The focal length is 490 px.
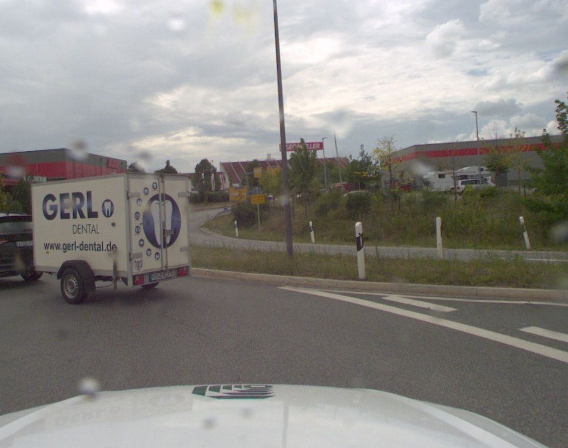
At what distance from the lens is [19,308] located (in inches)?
300

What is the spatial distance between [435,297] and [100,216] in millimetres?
5329

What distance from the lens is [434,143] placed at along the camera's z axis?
7623 centimetres

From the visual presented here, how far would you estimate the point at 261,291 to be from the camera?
27.6ft

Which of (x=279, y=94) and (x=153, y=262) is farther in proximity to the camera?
(x=279, y=94)

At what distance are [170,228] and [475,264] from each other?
217 inches

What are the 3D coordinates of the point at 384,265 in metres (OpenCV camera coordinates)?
(1.89, 0.79, 10.04)

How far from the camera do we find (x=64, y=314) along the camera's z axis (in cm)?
708

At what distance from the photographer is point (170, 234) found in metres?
7.85

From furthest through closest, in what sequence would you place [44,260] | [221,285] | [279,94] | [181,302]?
[279,94], [44,260], [221,285], [181,302]

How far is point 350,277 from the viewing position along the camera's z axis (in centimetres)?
898

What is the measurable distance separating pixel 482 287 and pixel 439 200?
1878 centimetres

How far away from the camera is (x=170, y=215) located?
25.6 feet

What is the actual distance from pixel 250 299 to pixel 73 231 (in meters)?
3.24

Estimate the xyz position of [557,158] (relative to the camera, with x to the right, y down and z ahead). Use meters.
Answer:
(9.89, -2.45, 19.46)

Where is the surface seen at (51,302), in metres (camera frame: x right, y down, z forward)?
(-4.00, 1.33, 8.04)

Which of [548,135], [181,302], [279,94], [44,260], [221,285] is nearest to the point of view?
[181,302]

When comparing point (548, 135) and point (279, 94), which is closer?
point (279, 94)

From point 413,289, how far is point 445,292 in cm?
48

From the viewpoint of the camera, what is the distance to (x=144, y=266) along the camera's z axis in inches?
288

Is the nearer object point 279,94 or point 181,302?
point 181,302

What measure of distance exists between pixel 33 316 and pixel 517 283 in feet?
23.7

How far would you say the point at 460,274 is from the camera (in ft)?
28.7
